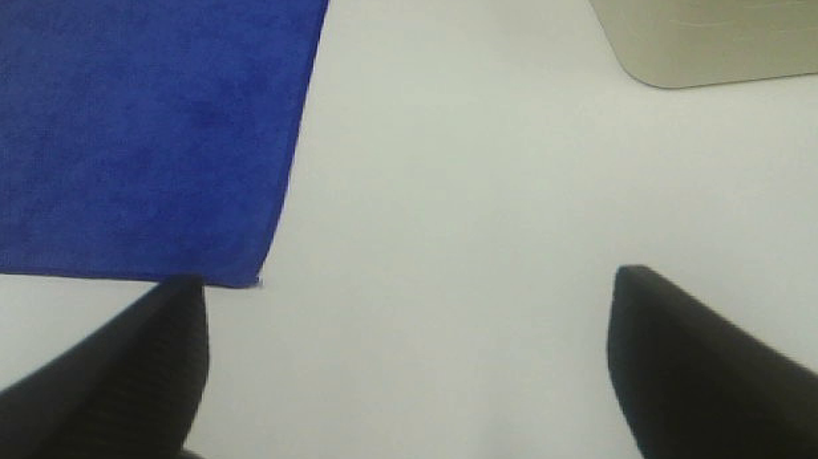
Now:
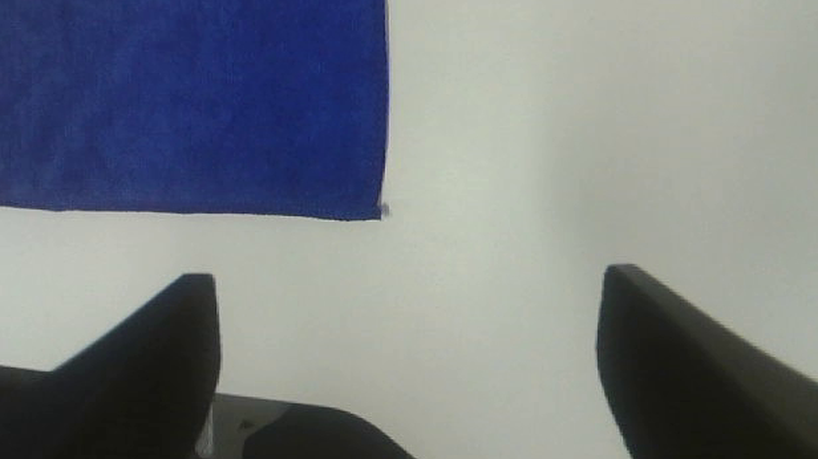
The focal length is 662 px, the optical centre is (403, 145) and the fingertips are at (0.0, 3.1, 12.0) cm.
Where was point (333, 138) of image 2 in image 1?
[234, 232]
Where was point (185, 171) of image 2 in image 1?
[100, 248]
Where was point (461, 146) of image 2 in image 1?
[326, 245]
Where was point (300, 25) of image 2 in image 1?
[230, 164]
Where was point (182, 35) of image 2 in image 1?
[138, 160]
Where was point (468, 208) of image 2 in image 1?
[324, 285]
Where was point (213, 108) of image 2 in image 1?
[143, 206]
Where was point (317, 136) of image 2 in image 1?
[221, 230]
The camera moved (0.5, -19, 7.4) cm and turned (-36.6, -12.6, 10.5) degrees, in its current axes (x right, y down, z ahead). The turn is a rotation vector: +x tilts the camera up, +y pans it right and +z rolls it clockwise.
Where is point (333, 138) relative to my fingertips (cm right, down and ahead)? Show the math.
In image 1: (234, 232)
Lens distortion: small
Without the rotation = (234, 232) rotated by (36.6, 12.6, -10.5) degrees = (354, -198)
Parallax in y = -198 - 138 = -336 px
Pixels from centre = -198 - 145 = -343 px
Depth = (focal length * move down - pixels from centre * move ahead) / parallax = (662 * (-19) - (-343) * 7.4) / (-336) = (-12578 - (-2538.2)) / (-336) = -10039.8 / (-336) = 29.9 cm
Right of the camera = (x - centre x) * depth / focal length = (333 - 403) * 29.9 / 662 = -3.2 cm
Down from the camera = (y - centre y) * depth / focal length = (138 - 145) * 29.9 / 662 = -0.3 cm
Offset = (right, down, depth) - fingertips = (-3.2, -0.3, 29.9) - (0.0, 3.1, 12.0) = (-3.2, -3.4, 17.9) cm
Between the fingers? no
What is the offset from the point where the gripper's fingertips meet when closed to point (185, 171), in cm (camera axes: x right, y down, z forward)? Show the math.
In image 1: (100, 248)
Lens distortion: small
Without the rotation = (100, 248) rotated by (36.6, 12.6, -10.5) degrees = (231, -149)
Parallax in y = -149 - 171 = -320 px
Pixels from centre = -149 - 145 = -294 px
Depth = (focal length * move down - pixels from centre * move ahead) / parallax = (662 * (-19) - (-294) * 7.4) / (-320) = (-12578 - (-2175.6)) / (-320) = -10402.4 / (-320) = 32.5 cm
Right of the camera = (x - centre x) * depth / focal length = (185 - 403) * 32.5 / 662 = -10.7 cm
Down from the camera = (y - centre y) * depth / focal length = (171 - 145) * 32.5 / 662 = 1.3 cm
Offset = (right, down, depth) - fingertips = (-10.7, 1.3, 32.5) - (0.0, 3.1, 12.0) = (-10.7, -1.8, 20.5) cm
Between the fingers? no
